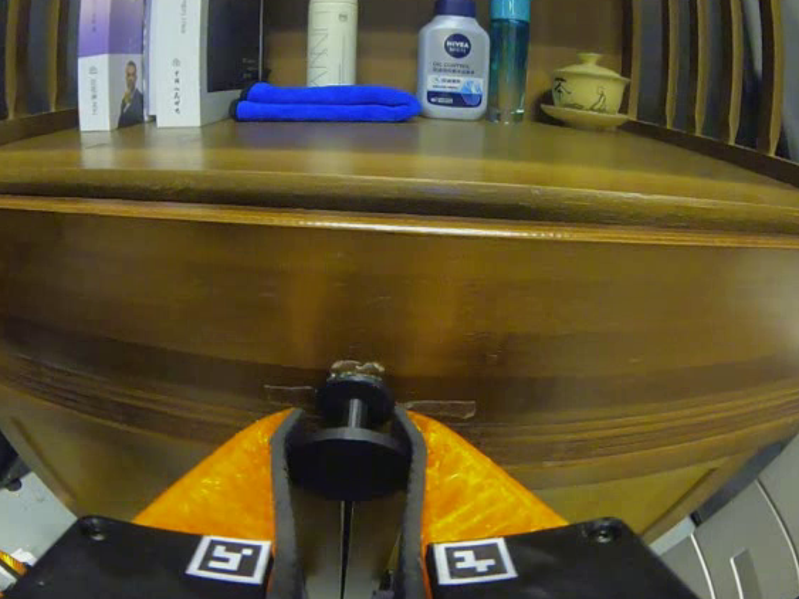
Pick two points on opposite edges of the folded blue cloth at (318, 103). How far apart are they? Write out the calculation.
Actual span ≈ 13.3 cm
Edge pixels: (237, 102), (418, 105)
Span in pixels = √((418 - 237)² + (105 - 102)²) = 181 px
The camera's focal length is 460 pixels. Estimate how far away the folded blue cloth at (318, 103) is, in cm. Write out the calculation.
Distance from the camera = focal length × actual span / span in pixels = 460 × 13.3 / 181 = 33.8 cm
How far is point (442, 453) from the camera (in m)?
0.114
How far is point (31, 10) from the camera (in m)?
0.245
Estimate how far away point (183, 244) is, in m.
0.147
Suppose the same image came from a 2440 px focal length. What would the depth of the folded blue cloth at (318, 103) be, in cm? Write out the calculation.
Distance from the camera = focal length × actual span / span in pixels = 2440 × 13.3 / 181 = 179.3 cm
